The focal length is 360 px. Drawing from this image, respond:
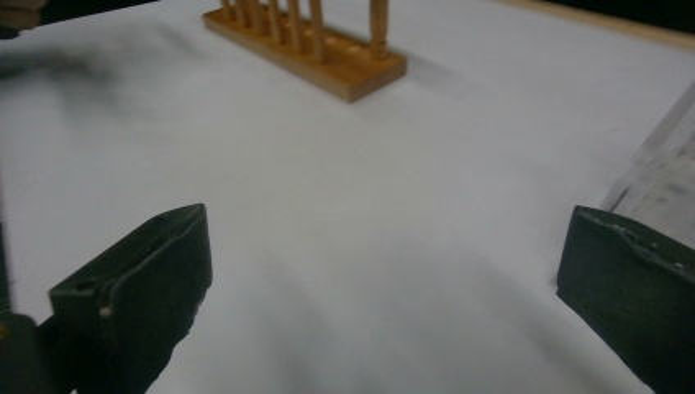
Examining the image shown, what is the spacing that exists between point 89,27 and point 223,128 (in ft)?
1.034

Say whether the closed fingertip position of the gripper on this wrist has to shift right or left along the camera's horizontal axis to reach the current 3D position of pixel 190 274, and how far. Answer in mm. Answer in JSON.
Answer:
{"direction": "left", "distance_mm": 42}

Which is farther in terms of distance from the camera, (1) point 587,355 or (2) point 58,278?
(2) point 58,278

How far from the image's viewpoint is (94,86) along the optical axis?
313mm

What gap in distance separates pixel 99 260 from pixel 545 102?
292 mm

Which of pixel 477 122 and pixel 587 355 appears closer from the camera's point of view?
pixel 587 355

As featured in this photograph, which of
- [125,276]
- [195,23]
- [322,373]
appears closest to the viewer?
[125,276]

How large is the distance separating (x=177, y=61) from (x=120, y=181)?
175 mm

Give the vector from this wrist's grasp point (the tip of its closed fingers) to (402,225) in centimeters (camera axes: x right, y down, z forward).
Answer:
(2.0, 0.9, 7.5)

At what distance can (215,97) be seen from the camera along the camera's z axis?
292 mm

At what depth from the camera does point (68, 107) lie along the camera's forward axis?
28.7 cm

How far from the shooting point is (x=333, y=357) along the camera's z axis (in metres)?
0.140

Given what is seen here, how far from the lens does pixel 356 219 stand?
19.2cm

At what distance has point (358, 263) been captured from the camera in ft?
0.564

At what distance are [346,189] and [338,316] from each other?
79 mm

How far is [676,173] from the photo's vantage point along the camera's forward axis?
0.108 meters

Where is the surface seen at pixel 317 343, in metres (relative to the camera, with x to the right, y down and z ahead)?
(-0.012, 0.060, 0.144)

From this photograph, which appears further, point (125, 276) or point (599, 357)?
point (599, 357)

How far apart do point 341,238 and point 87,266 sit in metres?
0.130

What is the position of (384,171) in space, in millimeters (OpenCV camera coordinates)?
(23, -15, 219)

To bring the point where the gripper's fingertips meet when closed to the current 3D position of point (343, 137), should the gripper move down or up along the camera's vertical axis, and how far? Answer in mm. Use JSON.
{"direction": "up", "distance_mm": 47}

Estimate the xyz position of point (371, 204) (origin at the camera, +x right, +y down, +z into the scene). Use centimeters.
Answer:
(1.4, 0.4, 19.9)

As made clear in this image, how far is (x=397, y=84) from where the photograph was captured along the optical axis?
0.966 ft

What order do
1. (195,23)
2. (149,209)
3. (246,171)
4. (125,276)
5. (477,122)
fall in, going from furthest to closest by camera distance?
(195,23)
(477,122)
(246,171)
(149,209)
(125,276)

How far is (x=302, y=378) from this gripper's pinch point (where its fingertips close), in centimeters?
7.1

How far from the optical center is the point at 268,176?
21.9 cm

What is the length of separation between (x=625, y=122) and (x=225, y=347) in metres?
0.285
